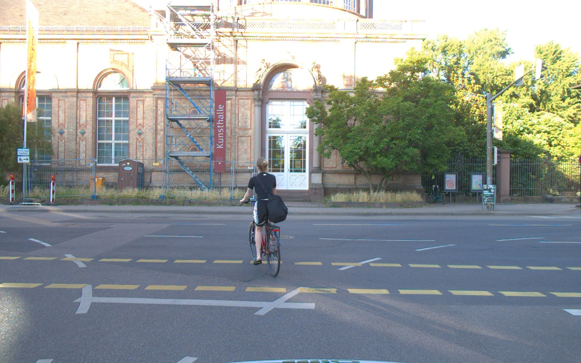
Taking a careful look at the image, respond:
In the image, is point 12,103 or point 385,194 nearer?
point 385,194

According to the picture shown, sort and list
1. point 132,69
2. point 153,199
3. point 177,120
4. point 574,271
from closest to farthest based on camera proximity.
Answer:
point 574,271 < point 153,199 < point 177,120 < point 132,69

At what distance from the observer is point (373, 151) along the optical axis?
24687 millimetres

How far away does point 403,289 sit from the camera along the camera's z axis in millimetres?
6763

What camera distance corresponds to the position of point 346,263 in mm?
8702

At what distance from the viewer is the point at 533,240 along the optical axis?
12131 millimetres

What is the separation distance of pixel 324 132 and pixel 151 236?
15.3 meters

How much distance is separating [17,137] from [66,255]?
2035cm

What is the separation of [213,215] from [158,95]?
1105cm

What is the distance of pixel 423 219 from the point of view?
1905cm

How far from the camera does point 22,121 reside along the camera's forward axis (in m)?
27.0

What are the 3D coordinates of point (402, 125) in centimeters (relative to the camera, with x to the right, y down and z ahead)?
(538, -251, 2447)

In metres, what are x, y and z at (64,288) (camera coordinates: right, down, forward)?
(-3.18, 1.44, 6.74)

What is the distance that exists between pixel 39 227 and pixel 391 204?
1672 cm

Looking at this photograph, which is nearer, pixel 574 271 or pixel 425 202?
pixel 574 271

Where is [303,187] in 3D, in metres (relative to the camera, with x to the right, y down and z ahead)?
(0.53, 0.53, 30.01)

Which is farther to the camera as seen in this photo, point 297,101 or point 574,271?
point 297,101

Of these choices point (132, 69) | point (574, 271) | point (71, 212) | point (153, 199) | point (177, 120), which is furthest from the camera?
point (132, 69)

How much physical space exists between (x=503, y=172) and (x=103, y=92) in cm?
2535

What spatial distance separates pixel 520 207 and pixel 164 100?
69.4ft

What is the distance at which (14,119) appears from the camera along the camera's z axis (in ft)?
86.9

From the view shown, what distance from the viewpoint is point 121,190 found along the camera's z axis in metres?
28.7

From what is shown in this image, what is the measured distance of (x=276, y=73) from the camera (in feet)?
97.3
